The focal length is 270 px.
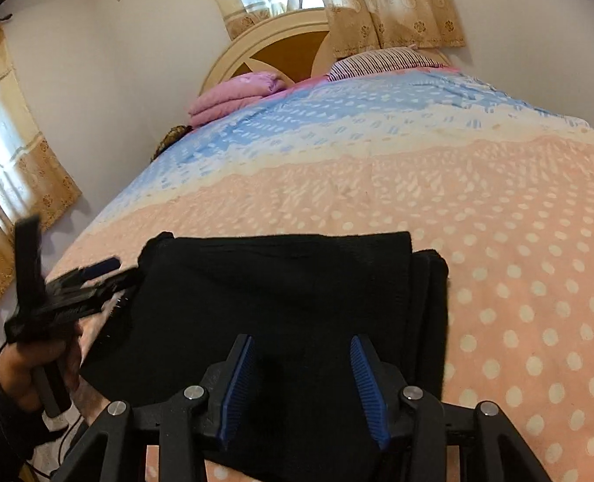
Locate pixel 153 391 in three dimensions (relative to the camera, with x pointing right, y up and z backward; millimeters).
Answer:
(-104, -104, -151)

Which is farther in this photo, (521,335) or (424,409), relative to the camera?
(521,335)

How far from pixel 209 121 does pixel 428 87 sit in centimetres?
126.9

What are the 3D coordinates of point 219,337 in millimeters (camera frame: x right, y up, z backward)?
(-48, -58, -153)

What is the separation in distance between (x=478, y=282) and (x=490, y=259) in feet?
0.068

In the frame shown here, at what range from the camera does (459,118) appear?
0.375 meters

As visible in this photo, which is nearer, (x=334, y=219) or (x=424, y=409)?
(x=424, y=409)

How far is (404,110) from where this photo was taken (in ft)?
1.590

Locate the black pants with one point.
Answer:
[289,301]

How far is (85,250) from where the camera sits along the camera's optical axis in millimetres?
597

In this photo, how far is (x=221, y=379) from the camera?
77 mm

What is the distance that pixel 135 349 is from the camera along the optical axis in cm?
18.1

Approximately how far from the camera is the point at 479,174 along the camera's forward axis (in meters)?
0.220

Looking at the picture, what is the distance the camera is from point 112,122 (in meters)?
1.718

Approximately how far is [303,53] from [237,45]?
47.7cm

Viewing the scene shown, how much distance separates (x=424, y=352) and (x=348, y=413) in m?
0.045

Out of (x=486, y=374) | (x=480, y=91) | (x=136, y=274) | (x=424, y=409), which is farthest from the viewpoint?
(x=480, y=91)

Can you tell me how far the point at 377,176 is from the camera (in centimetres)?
29.3
